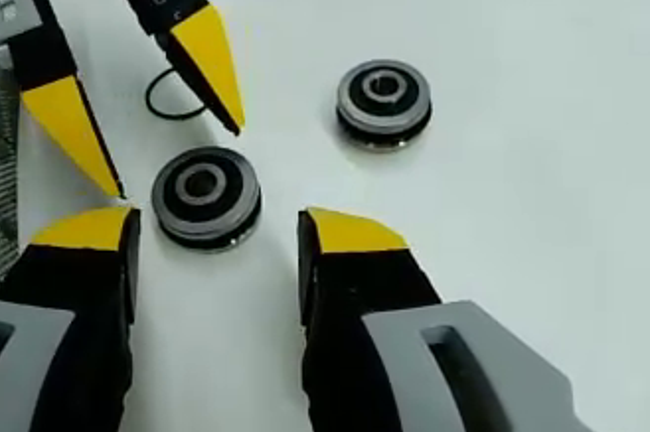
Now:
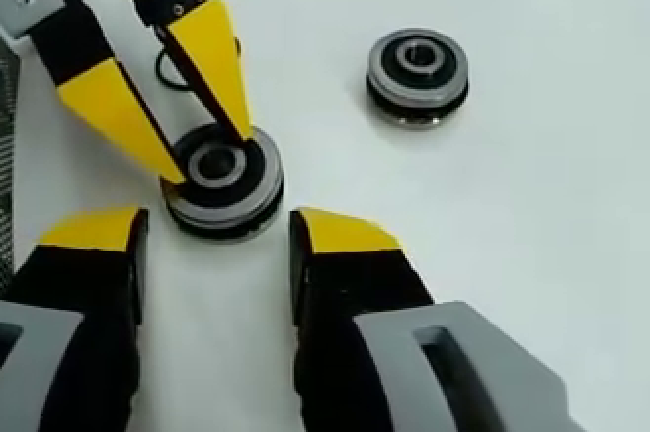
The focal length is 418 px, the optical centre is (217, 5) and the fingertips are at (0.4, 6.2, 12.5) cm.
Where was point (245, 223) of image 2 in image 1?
[227, 235]
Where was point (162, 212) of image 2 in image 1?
[153, 224]
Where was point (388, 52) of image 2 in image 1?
[355, 83]
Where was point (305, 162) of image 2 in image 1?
[280, 182]
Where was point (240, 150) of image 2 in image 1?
[220, 171]
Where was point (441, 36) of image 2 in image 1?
[405, 66]
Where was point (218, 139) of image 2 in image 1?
[203, 161]
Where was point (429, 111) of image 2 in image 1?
[394, 135]
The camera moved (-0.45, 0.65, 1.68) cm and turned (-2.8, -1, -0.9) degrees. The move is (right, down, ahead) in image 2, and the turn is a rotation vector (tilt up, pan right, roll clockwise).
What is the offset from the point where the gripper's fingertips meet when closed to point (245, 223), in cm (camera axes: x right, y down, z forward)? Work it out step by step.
Same point in image 1: (227, 235)
Lens distortion: too large to triangulate
Depth by eye ≈ 11.7 cm
Right of the camera ≈ 0.9 cm
Down from the camera ≈ 6.8 cm
From the fingertips = (right, down, depth) - fingertips = (0.9, 6.8, 11.7) - (0.4, 6.2, 12.5) = (0.5, 0.6, -0.8) cm
Is that point where the fingertips would close? yes
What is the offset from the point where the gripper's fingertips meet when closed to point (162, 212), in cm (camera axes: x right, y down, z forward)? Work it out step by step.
Same point in image 1: (153, 224)
Lens distortion: too large to triangulate
Depth by eye ≈ 13.9 cm
Right of the camera ≈ -2.0 cm
Down from the camera ≈ 7.5 cm
From the fingertips = (right, down, depth) - fingertips = (-2.0, 7.5, 13.9) - (0.4, 6.2, 12.5) = (-2.4, 1.3, 1.4) cm
Is that point where the fingertips would close? maybe
